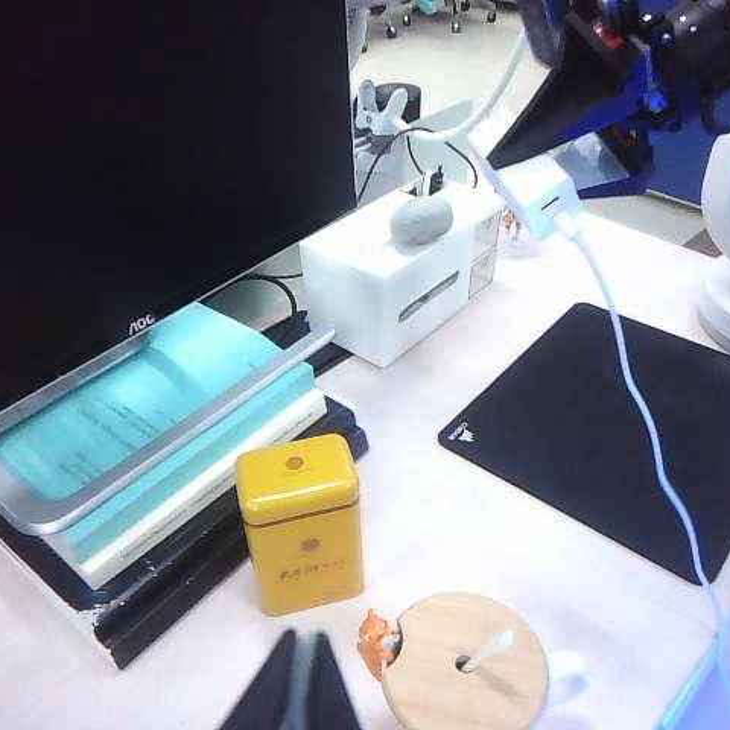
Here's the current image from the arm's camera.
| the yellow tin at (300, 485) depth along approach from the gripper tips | 31.4 centimetres |
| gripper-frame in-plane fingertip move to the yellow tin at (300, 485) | Left: 4.4 centimetres, down: 22.5 centimetres |
